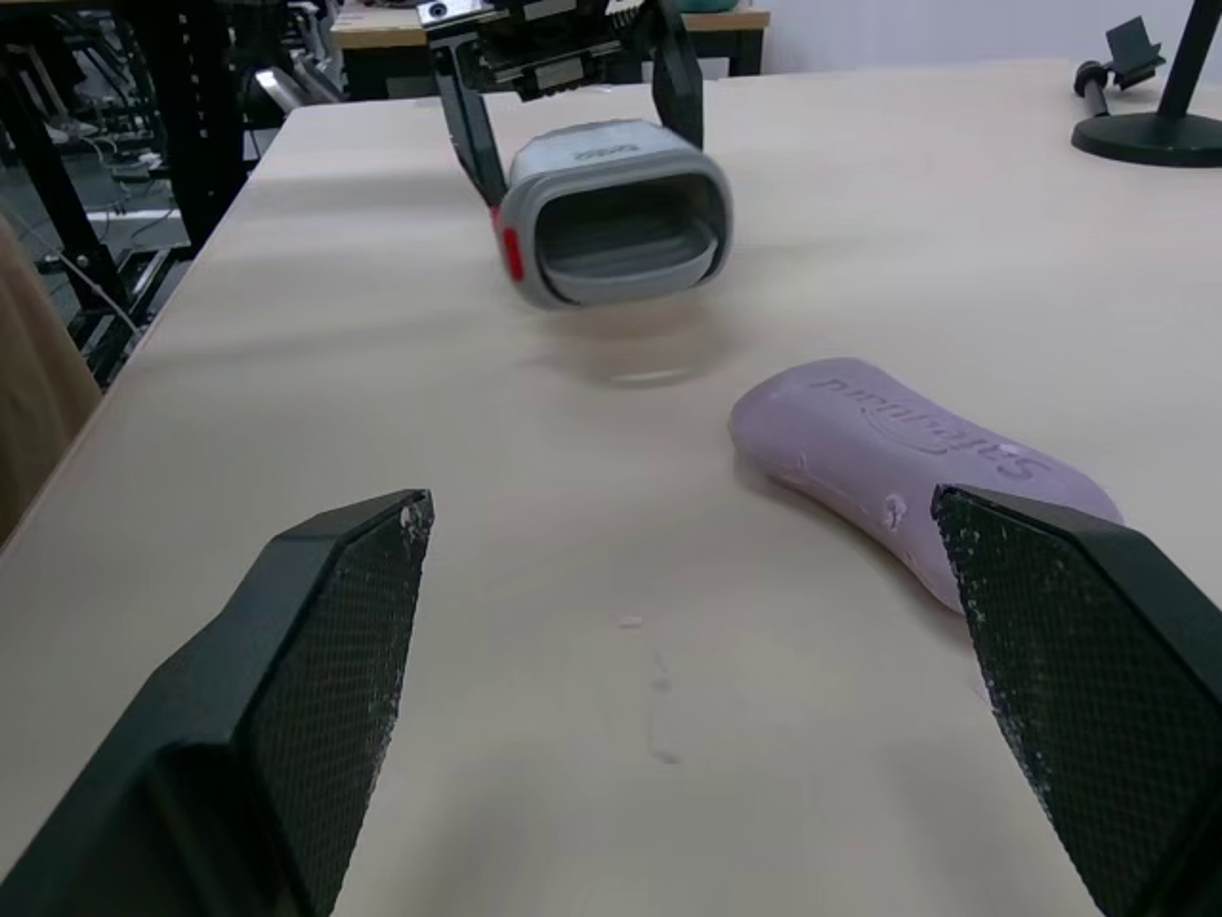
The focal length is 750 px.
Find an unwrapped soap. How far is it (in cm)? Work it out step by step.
Location: (917, 459)
Opposite edges: (874, 539), (962, 416)
Apparent size = sqrt((962 - 874)^2 + (539 - 416)^2) = 151 px
Real size: about 3.6 cm
Depth = focal length * real size / apparent size = 750 * 3.6 / 151 = 17.9 cm
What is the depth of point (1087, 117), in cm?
57.1
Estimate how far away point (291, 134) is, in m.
0.593
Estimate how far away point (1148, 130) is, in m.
0.486
